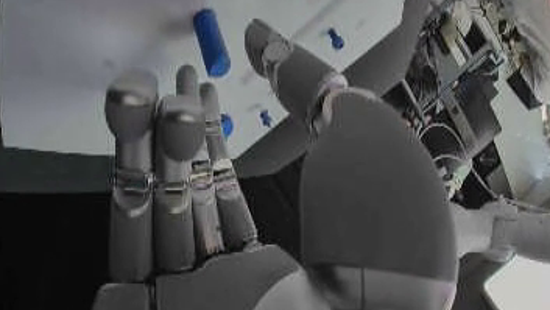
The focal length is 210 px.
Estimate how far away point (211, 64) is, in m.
0.119
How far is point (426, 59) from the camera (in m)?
1.067
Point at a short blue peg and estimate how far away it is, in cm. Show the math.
Position in the image: (212, 41)
Endpoints: (201, 9), (221, 76)
Size in the image = √((221 − 201)² + (76 − 9)²) = 70 px
True size ≈ 4.3 cm
Depth = focal length × true size / size in the image = 210 × 4.3 / 70 = 12.9 cm
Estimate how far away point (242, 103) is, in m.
0.274
